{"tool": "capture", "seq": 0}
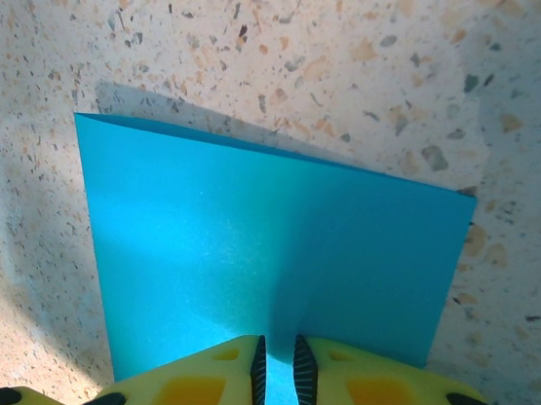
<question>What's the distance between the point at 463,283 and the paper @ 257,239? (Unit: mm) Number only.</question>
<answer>42</answer>
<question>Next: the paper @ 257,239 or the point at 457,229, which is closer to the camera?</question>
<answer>point at 457,229</answer>
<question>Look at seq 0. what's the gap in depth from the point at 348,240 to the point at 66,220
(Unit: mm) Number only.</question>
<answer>61</answer>
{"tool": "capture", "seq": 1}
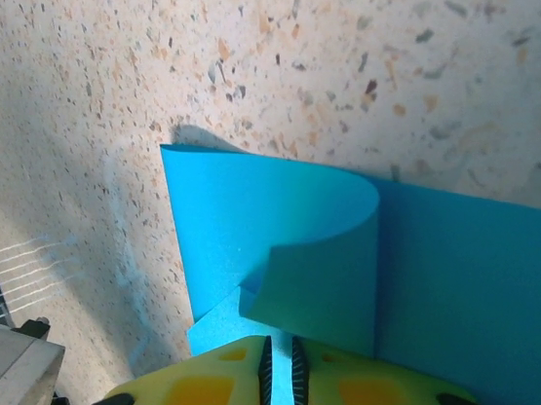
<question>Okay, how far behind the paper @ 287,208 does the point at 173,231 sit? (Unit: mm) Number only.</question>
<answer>41</answer>
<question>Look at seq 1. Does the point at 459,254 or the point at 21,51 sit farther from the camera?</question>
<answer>point at 21,51</answer>
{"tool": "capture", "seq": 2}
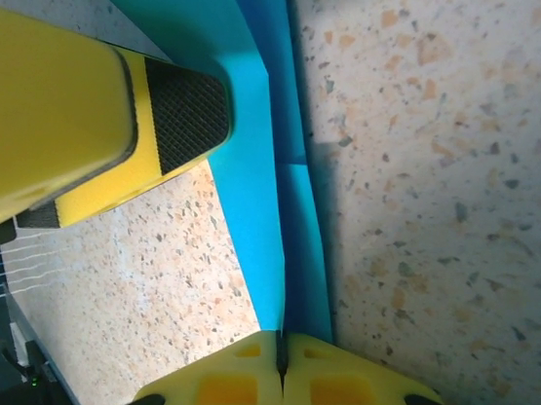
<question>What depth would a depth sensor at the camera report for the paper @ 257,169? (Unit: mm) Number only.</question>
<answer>93</answer>
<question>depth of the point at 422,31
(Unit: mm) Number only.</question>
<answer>62</answer>
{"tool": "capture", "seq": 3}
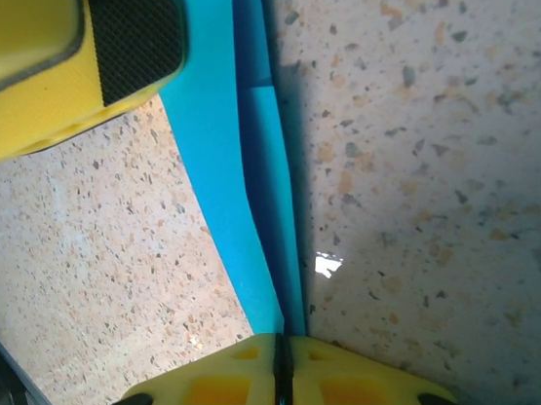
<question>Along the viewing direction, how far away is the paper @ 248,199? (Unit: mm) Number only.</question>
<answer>88</answer>
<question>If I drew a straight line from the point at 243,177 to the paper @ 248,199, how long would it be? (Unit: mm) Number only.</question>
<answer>5</answer>
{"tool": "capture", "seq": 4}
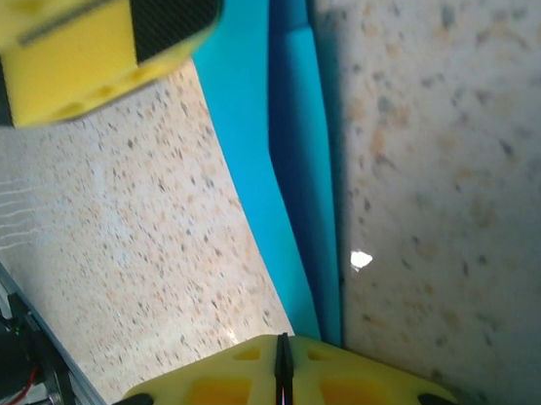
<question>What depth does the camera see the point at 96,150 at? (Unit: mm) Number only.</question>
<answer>170</answer>
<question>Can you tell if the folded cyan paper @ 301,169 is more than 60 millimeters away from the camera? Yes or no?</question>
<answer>yes</answer>
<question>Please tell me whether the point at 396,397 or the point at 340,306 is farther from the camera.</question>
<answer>point at 340,306</answer>
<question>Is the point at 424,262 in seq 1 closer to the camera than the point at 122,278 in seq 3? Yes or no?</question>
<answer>yes</answer>
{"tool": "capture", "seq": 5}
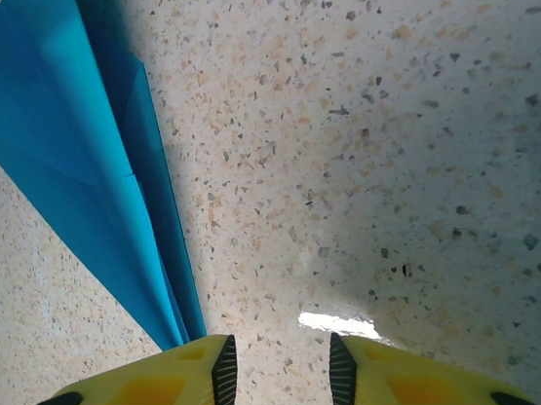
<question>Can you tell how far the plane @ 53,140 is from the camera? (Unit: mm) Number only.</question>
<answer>154</answer>
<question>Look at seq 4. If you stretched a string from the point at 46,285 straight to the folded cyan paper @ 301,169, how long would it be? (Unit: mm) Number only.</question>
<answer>333</answer>
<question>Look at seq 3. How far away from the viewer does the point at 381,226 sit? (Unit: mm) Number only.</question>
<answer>70</answer>
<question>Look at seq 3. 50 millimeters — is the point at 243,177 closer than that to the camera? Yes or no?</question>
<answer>no</answer>
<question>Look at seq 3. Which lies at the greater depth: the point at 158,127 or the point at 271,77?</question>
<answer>point at 158,127</answer>
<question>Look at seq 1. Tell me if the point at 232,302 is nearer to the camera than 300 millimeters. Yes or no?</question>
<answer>yes</answer>
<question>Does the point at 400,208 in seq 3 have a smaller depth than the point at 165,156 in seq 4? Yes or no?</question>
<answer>yes</answer>
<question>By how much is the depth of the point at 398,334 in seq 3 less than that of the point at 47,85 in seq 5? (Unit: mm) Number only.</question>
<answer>88</answer>
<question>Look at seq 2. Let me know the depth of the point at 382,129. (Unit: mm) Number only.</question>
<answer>71</answer>
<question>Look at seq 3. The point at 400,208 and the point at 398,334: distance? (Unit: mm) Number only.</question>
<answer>25</answer>
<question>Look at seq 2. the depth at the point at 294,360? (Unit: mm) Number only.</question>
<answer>74</answer>
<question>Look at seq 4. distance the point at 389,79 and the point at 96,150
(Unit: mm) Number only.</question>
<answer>144</answer>
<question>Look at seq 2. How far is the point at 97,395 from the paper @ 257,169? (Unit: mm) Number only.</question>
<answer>273</answer>
